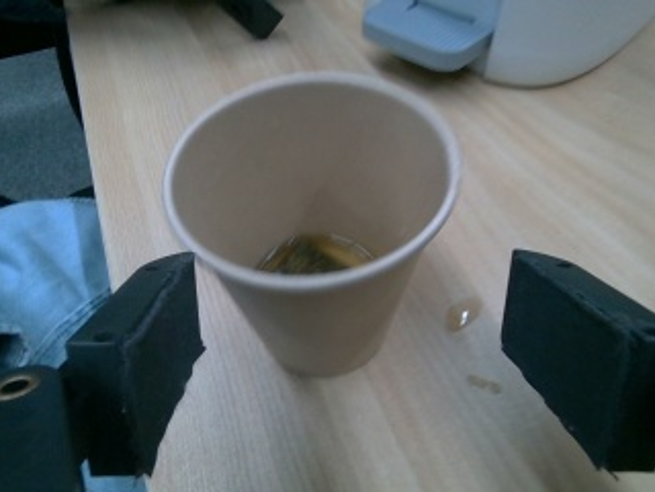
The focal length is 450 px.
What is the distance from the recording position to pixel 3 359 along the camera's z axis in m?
0.188

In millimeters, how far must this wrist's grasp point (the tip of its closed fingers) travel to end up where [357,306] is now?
9

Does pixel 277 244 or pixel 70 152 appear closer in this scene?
pixel 277 244

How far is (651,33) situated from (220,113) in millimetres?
301

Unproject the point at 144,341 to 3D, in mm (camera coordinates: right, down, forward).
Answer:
(-29, 15, 69)

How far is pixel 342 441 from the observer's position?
15.0cm

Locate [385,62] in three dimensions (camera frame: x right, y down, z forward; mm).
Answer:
(36, -114, 276)

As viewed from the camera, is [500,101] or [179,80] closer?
[500,101]

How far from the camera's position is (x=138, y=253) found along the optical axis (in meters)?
0.198

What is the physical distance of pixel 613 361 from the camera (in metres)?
0.071

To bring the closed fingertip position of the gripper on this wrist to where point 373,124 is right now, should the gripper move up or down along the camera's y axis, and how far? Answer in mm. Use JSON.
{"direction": "up", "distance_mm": 42}

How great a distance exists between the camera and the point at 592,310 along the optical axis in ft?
0.245

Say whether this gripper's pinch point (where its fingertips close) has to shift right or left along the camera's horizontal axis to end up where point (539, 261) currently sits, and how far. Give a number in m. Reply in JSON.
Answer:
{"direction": "right", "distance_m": 0.038}

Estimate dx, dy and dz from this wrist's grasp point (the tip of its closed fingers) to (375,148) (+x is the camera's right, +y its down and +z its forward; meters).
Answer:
(0.009, -0.036, 0.022)

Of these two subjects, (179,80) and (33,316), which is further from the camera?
(179,80)

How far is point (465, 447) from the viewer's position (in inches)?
5.83

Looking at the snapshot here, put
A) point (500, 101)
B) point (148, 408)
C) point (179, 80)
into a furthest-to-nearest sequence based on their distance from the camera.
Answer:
point (179, 80) > point (500, 101) > point (148, 408)

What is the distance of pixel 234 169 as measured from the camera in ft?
0.439

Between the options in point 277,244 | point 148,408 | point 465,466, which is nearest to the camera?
point 148,408

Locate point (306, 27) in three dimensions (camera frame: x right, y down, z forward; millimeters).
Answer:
(-15, -150, 305)

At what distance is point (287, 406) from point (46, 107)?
1527 millimetres

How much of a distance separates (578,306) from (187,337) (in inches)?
2.85

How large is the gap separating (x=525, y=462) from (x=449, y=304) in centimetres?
6.0

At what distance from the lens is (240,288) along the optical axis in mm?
93

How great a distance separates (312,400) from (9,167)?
136.6 centimetres

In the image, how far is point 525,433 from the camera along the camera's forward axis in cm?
15.0

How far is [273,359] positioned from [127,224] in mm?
99
